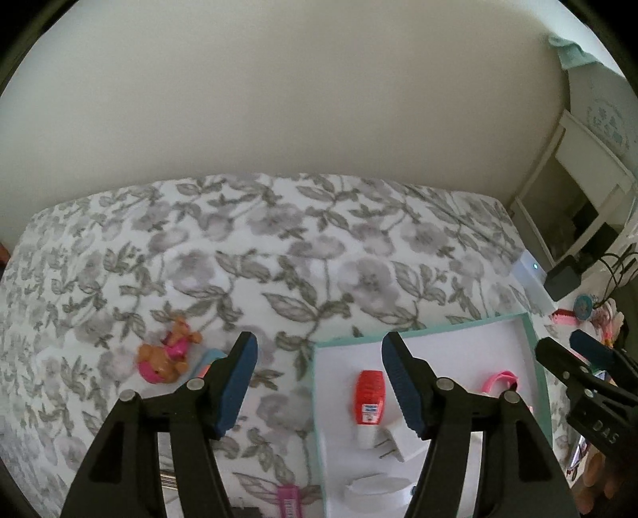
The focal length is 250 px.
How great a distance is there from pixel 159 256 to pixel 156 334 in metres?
0.108

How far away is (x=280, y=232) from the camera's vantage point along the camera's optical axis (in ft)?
1.014

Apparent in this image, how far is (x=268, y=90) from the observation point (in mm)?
287

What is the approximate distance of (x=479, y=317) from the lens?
264 millimetres

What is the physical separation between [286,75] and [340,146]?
0.498 ft

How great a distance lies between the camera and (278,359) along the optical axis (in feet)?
0.747

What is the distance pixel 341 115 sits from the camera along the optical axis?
0.327 meters

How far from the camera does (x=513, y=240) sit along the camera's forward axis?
13.71 inches

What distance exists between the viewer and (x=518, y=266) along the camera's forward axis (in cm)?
29.3

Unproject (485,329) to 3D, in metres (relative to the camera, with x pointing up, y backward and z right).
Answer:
(-0.070, -0.251, 0.210)

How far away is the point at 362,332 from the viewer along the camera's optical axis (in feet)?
0.812

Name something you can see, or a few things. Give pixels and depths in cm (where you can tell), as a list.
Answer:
- tray (534, 351)
- white plug (397, 442): 16.5 cm
- toy dog (166, 353): 19.1 cm
- pink clip (289, 500)
- flowered bedspread (279, 247): 29.6 cm
- red bottle (371, 395): 19.4 cm

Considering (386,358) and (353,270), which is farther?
(353,270)

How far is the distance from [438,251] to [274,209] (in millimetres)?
237

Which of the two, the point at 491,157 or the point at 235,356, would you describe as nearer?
the point at 235,356

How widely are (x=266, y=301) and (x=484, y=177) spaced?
0.494 m

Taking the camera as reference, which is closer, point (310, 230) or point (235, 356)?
point (235, 356)

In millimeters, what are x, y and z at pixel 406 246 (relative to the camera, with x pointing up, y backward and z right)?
(36, -313, 119)
